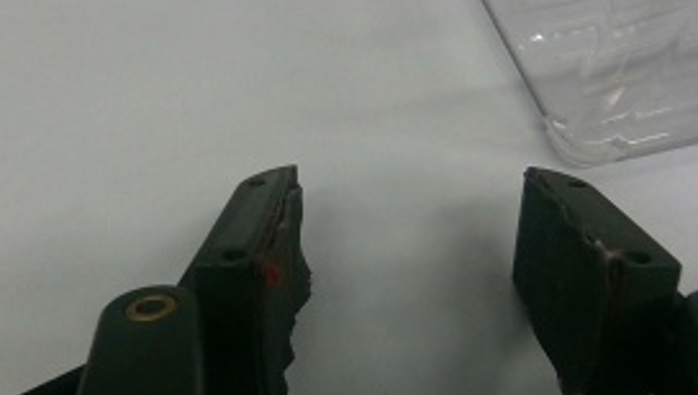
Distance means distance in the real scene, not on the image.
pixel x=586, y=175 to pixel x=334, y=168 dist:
5.5 centimeters
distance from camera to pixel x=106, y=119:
13.5 centimeters
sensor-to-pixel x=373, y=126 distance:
13.0 centimeters
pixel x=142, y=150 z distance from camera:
13.0 centimeters
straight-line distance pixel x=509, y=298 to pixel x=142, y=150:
8.8 centimeters
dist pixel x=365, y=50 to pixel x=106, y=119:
6.6 centimeters
